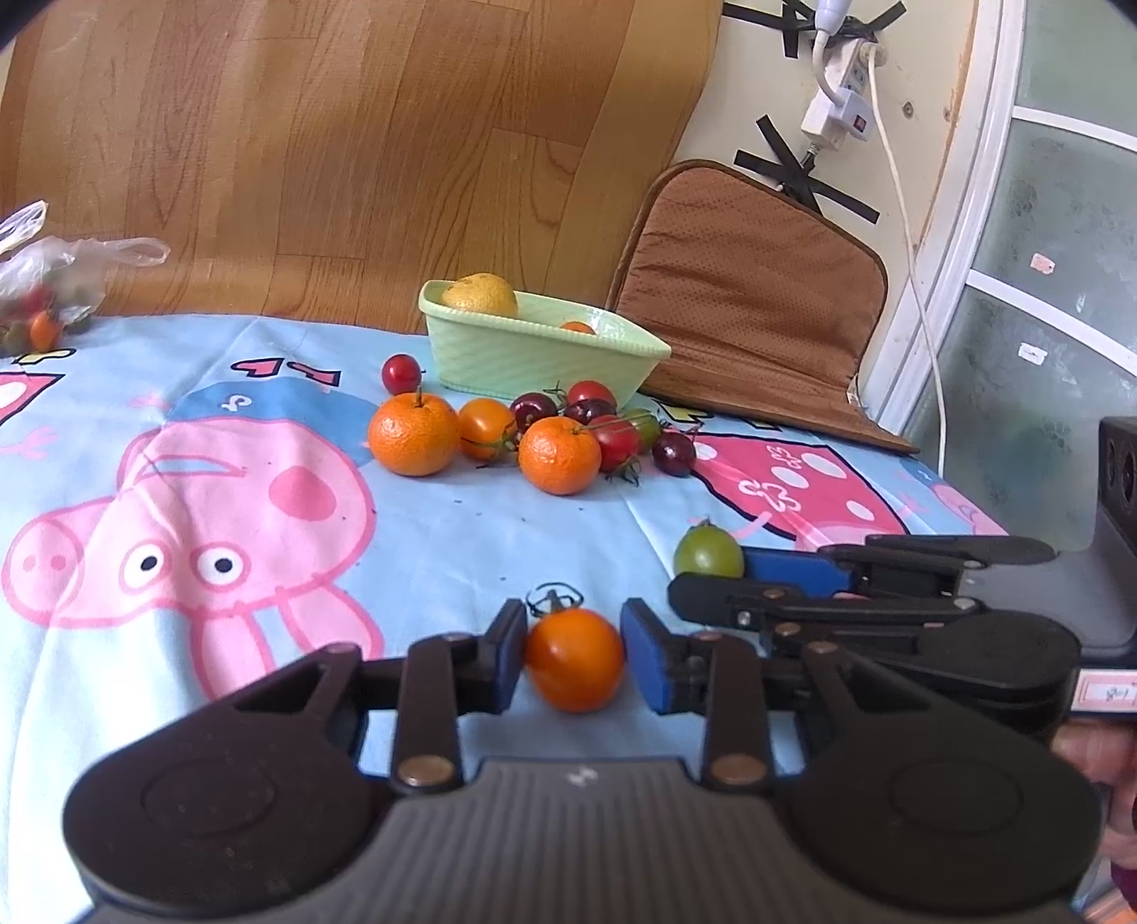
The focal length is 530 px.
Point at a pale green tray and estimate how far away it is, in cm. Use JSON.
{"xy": [483, 354], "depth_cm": 31.7}
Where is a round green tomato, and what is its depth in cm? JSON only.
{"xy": [708, 550], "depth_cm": 20.1}
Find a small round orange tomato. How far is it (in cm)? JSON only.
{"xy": [574, 652], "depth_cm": 13.9}
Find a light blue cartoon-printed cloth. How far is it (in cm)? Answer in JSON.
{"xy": [203, 521], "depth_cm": 16.5}
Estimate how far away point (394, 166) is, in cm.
38.4
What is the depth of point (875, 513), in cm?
34.2
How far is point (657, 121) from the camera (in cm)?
41.0
